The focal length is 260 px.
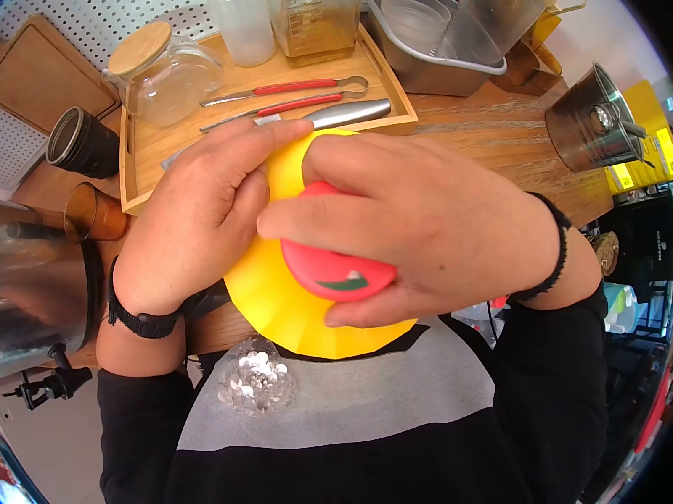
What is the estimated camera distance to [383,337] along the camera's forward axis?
6.26 inches

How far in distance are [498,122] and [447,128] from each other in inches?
4.53

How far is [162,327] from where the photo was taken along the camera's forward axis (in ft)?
0.447

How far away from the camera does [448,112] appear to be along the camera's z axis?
12.31 inches

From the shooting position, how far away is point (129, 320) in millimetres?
124

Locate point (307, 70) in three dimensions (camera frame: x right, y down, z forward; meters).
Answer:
(-0.033, -0.250, 0.291)

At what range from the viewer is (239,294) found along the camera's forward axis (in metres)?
0.154

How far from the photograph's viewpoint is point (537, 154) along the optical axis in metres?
0.322

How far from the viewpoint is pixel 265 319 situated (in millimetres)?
154

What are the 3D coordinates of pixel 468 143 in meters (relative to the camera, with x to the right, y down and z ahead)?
(0.192, -0.152, 0.313)

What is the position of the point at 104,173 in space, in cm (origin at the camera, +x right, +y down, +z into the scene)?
(-31.9, -11.2, 23.9)

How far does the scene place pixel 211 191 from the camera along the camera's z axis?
109mm

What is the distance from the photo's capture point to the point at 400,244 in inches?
3.69

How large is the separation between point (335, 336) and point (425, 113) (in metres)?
0.317
